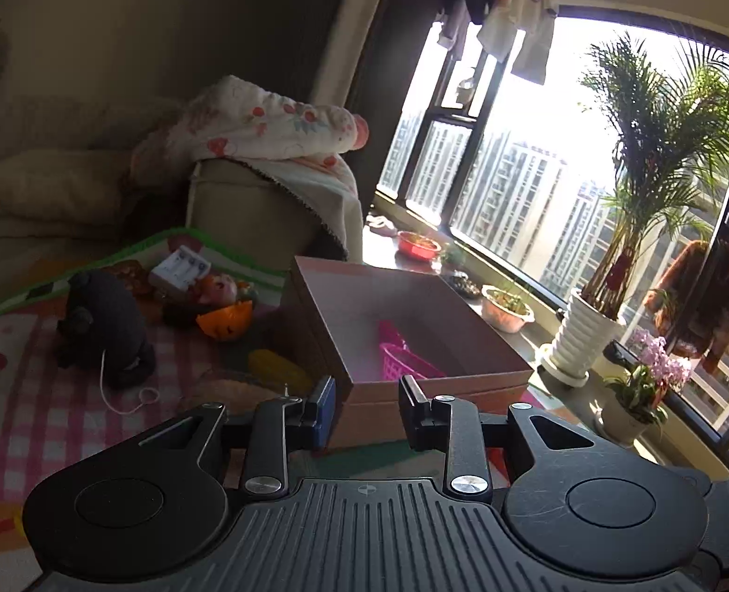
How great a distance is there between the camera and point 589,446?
64 millimetres

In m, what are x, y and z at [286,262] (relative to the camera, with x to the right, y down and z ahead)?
(-0.111, -0.048, 0.490)

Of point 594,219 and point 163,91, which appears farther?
point 594,219

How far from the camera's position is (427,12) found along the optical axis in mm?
815

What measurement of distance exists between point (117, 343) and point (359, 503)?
228mm

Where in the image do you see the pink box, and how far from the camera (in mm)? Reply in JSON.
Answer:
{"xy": [411, 318], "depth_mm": 457}

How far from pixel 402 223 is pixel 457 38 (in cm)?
167.5

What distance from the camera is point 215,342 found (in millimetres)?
303

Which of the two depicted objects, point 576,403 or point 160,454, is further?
point 576,403

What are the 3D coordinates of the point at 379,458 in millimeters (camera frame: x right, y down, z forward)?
(11, 123, 245)

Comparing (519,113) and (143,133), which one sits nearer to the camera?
(143,133)

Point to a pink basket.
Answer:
(402, 360)

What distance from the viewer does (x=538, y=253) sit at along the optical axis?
7.169 feet

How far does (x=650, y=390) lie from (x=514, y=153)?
1887mm

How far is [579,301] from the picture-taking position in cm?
138.4

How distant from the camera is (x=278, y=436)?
0.078 metres

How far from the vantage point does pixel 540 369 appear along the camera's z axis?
5.088 ft

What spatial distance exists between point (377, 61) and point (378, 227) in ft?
6.596

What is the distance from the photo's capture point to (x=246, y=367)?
0.288m
